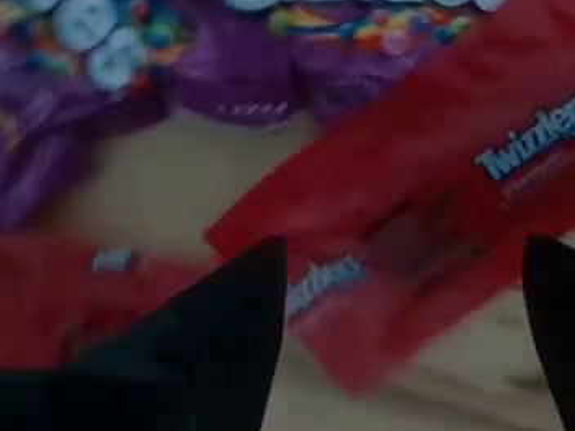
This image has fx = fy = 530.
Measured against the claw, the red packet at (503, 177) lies right.
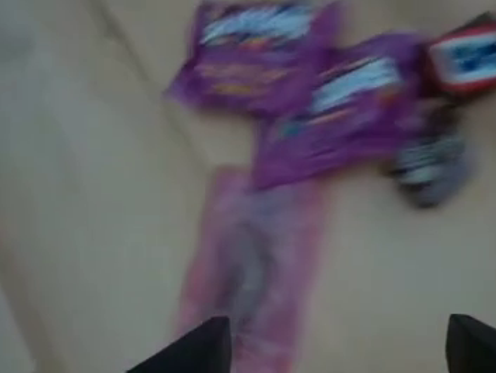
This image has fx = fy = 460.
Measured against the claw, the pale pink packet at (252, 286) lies left.
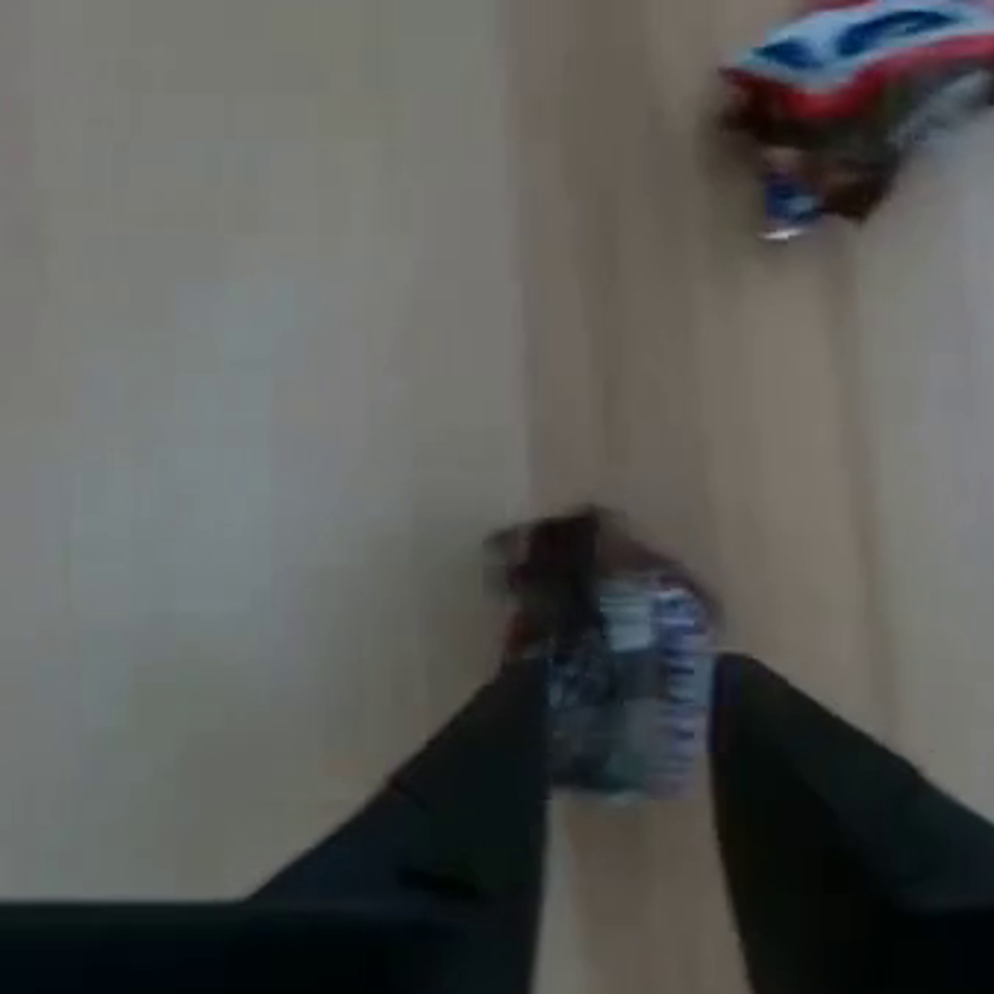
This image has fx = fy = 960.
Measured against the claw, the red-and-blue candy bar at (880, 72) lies right.
